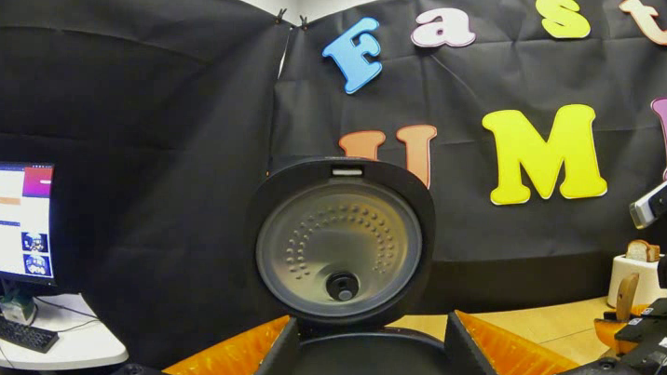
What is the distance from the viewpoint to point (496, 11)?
68.8cm

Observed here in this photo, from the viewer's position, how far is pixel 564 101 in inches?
22.71

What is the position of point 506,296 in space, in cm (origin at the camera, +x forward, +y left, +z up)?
(64.3, -45.4, -33.5)

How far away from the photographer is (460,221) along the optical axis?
0.72 m

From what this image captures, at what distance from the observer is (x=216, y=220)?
0.90 m

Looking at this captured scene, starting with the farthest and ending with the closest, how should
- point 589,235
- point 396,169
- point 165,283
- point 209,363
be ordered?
1. point 165,283
2. point 589,235
3. point 396,169
4. point 209,363

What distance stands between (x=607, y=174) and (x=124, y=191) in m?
1.32

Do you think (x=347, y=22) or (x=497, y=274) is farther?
(x=347, y=22)

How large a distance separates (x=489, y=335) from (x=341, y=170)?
0.22 meters

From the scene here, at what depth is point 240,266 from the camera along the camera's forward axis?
0.94m

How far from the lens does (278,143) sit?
41.15 inches

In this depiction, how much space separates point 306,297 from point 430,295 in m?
0.54

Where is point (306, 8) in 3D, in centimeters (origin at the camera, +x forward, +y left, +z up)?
(154.6, 21.2, 127.4)

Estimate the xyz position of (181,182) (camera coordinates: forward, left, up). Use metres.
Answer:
(0.839, 0.479, 0.019)

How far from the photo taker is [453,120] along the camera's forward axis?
768 millimetres

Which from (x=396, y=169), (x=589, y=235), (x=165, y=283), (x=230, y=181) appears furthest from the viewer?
(x=230, y=181)

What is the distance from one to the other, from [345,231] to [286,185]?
0.09 meters

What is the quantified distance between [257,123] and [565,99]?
3.298 ft

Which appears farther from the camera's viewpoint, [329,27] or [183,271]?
[329,27]

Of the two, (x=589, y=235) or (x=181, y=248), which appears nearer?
(x=589, y=235)

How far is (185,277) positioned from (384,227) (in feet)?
2.50

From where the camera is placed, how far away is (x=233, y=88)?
97.0 cm

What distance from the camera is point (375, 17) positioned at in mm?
941
